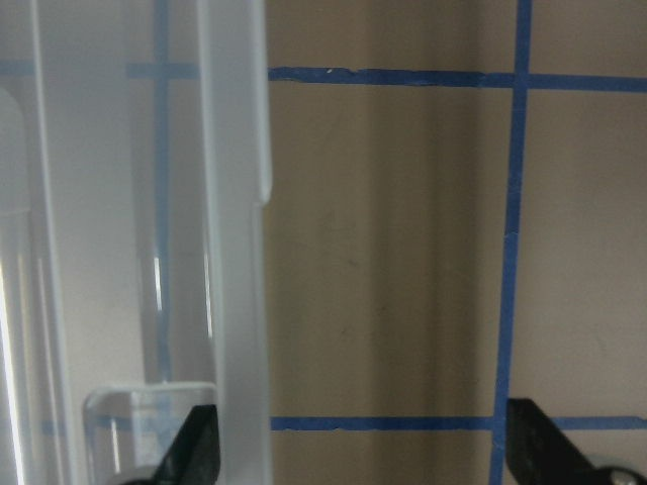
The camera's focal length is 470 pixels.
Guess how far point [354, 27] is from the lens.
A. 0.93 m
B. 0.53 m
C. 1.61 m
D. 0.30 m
D
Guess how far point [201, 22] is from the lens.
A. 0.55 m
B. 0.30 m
B
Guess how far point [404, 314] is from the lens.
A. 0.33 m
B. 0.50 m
A
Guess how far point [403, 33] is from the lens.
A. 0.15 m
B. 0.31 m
B
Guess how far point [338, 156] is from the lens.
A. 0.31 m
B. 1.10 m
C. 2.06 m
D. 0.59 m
A
